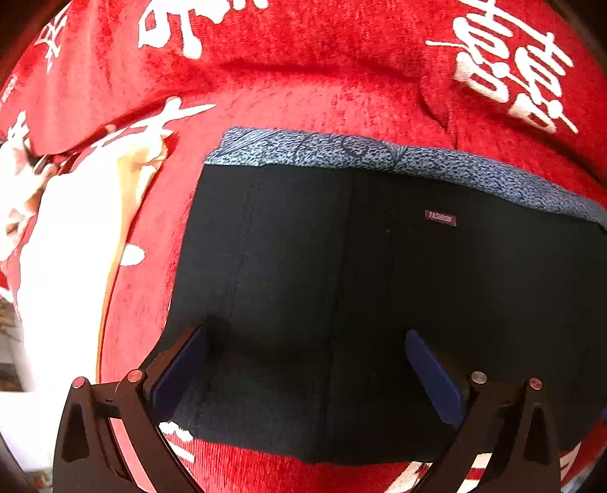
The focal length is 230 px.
How far back from the lens is the point at 268,353?
Answer:
Approximately 10.3 centimeters.
Which is at a greater distance from the camera, the point at 343,377 or the point at 230,167?
Answer:
The farther one is the point at 230,167.
how far away is the point at 461,209 from the camera in this shot
Answer:
Looks like 11.2 centimeters.
I need to know: is the point at 458,286 over 20 centimeters from the camera?
Answer:
no
How far into the scene is the point at 131,186, counting from the camera?
Answer:
The depth is 15.9 centimeters.
Would you say the point at 158,374 sits under 10 centimeters away from the camera?
Answer:
yes
From the point at 343,377, how far is the point at 230,167?
Answer:
The distance is about 13.3 centimeters.
